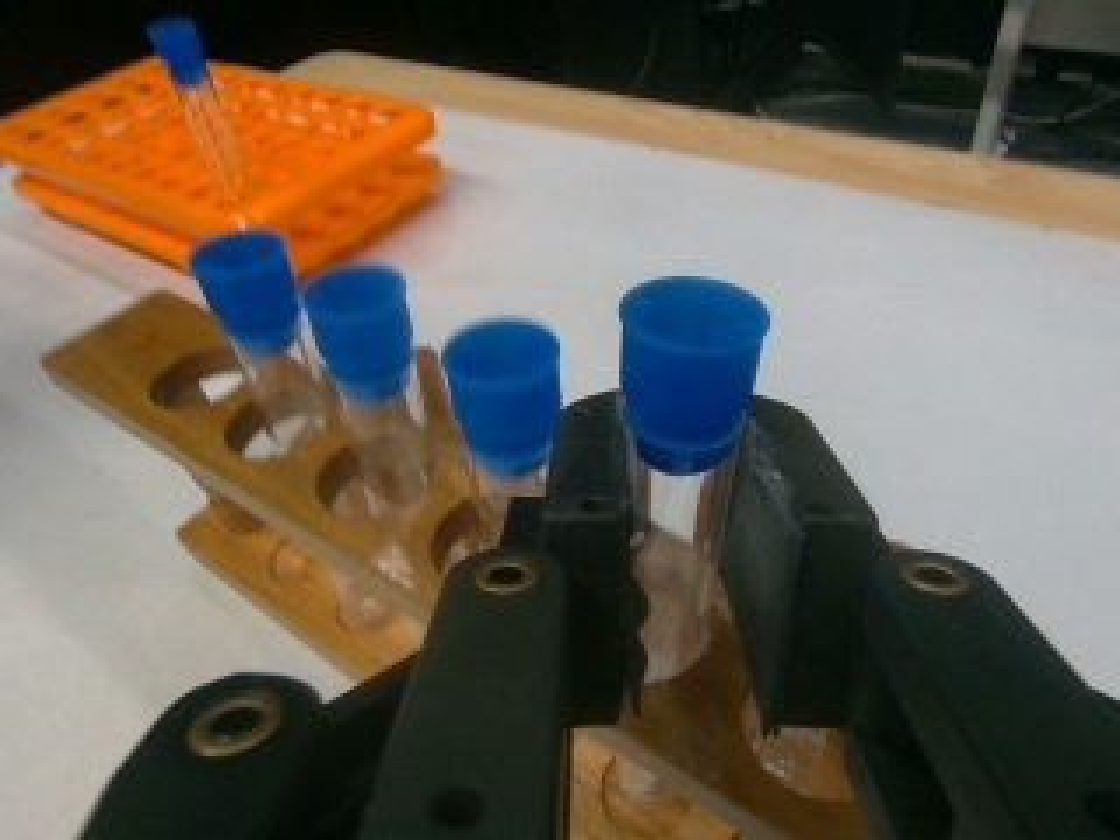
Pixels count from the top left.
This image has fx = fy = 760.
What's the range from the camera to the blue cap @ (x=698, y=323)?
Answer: 7.4 centimeters
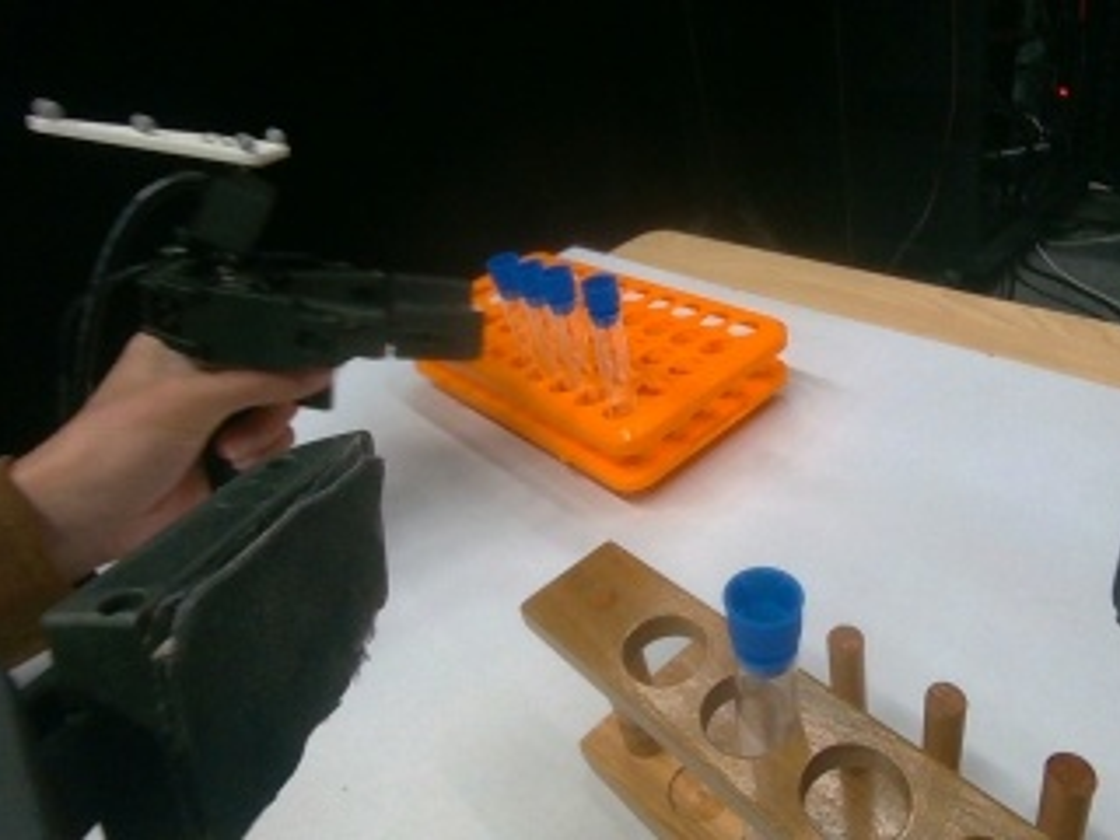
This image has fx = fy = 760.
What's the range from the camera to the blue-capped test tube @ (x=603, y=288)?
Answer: 32.6 centimeters
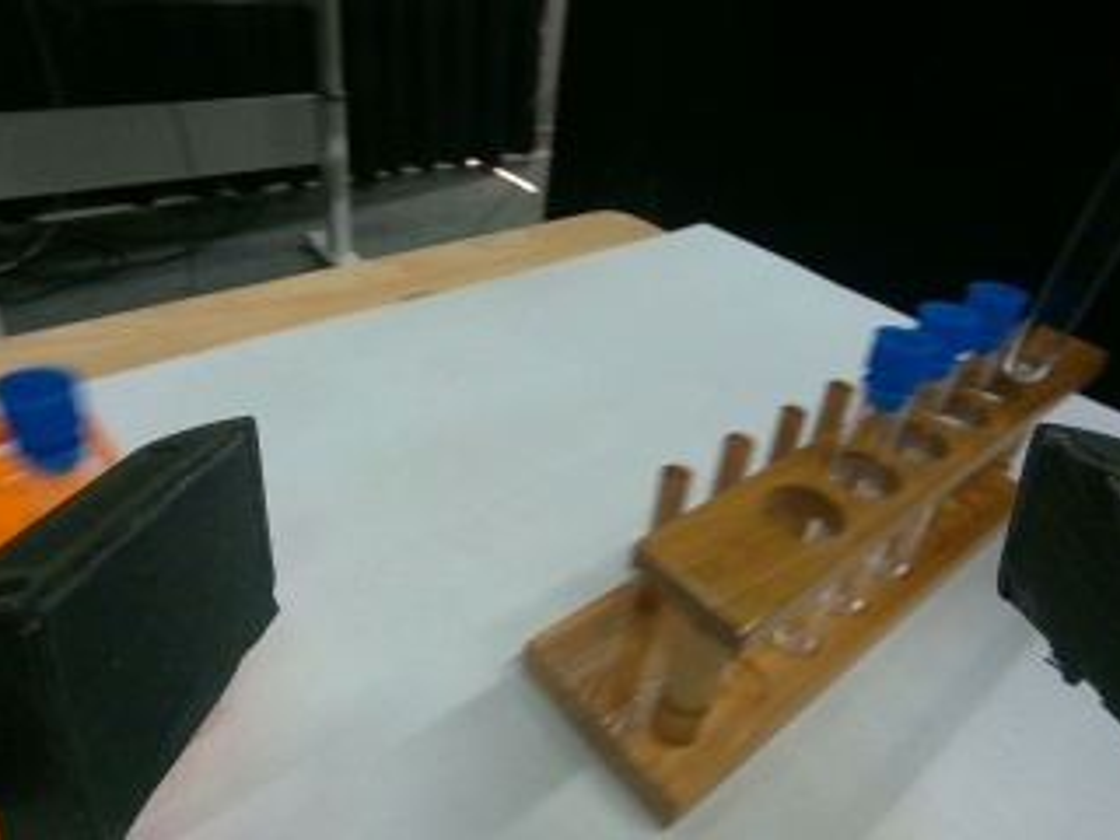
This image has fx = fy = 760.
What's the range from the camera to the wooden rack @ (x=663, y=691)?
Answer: 21.3 centimeters
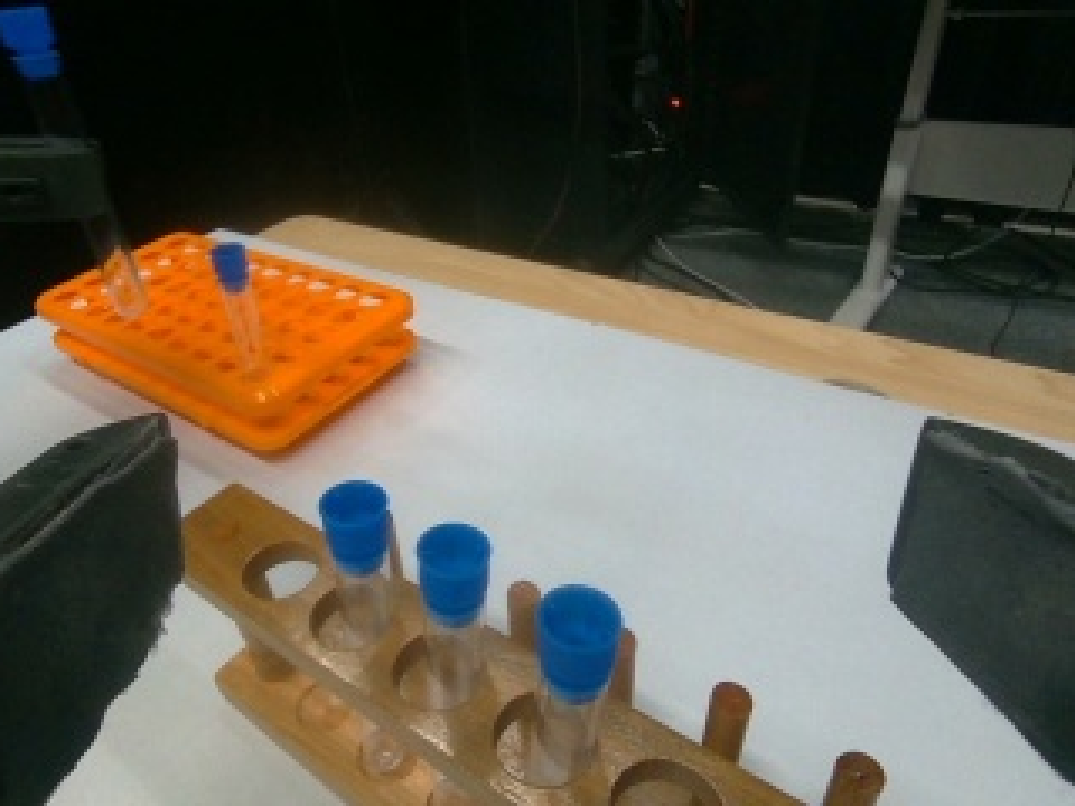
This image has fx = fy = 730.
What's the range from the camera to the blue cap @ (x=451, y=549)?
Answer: 15.8 centimeters
